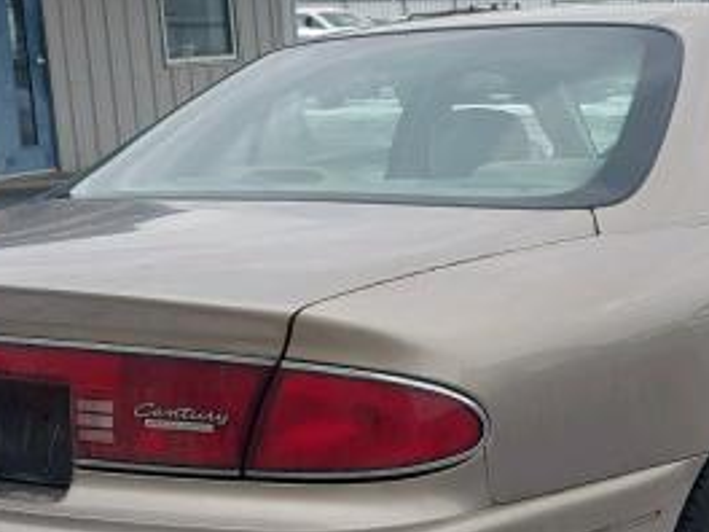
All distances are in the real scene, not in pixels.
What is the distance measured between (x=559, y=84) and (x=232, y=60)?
13.1 metres

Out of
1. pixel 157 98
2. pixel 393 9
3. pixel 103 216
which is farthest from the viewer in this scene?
pixel 393 9

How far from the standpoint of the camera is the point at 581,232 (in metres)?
2.92

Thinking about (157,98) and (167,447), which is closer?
(167,447)

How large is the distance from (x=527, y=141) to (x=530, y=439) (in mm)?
1076

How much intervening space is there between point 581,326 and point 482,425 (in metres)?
0.30

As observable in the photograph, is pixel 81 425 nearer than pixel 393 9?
Yes

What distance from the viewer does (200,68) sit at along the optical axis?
16154mm

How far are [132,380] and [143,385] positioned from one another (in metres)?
0.02

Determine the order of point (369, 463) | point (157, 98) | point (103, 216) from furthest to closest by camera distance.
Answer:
point (157, 98)
point (103, 216)
point (369, 463)

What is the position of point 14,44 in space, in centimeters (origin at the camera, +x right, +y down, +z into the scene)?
(-302, -198, 1476)

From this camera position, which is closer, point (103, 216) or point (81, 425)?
point (81, 425)

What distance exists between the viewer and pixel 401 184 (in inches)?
133

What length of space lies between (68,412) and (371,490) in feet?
1.78

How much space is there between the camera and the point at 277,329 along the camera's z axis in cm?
249

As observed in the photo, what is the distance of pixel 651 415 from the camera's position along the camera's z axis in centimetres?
275

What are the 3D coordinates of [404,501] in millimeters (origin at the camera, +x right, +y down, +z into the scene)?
(75, 355, 2437)

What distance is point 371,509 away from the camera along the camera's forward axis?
2429mm

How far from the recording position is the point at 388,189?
3.33 meters

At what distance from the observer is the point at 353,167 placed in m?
3.54

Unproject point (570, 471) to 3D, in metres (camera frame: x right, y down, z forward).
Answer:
(0.35, 0.33, 2.60)

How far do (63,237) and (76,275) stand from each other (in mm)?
361

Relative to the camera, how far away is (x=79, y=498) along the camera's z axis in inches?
103
